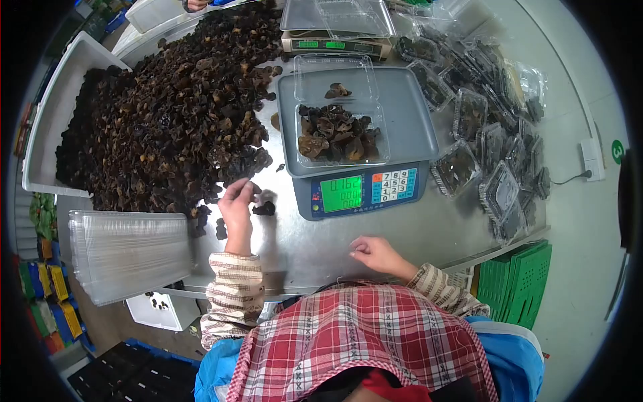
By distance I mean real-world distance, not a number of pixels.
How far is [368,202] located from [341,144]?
173 millimetres

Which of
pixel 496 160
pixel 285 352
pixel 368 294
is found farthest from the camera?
pixel 496 160

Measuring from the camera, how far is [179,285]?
481 mm

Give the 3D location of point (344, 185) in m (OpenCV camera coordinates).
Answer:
(0.051, -0.034, 0.445)

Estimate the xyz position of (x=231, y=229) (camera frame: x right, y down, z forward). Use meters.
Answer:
(-0.168, 0.053, 0.361)

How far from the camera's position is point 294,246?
0.51 meters

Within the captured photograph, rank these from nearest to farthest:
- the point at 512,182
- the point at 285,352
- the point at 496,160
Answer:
the point at 285,352 < the point at 512,182 < the point at 496,160

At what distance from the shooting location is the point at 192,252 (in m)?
0.48

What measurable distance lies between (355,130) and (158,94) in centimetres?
58.8

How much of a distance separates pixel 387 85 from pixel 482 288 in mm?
992

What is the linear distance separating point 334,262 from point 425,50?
767mm

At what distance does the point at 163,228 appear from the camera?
14.48 inches

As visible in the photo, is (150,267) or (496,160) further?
(496,160)

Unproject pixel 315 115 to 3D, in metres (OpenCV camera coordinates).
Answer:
(-0.009, -0.158, 0.359)

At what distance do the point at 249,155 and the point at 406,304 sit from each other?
47.4cm

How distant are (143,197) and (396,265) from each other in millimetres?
663

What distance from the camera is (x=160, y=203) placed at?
0.41 m

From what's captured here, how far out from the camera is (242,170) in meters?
0.48

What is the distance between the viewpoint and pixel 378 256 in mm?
410

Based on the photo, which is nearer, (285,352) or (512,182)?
(285,352)

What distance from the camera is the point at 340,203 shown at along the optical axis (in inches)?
18.43

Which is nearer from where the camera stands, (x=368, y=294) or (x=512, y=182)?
(x=368, y=294)

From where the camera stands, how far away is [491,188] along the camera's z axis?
17.32 inches
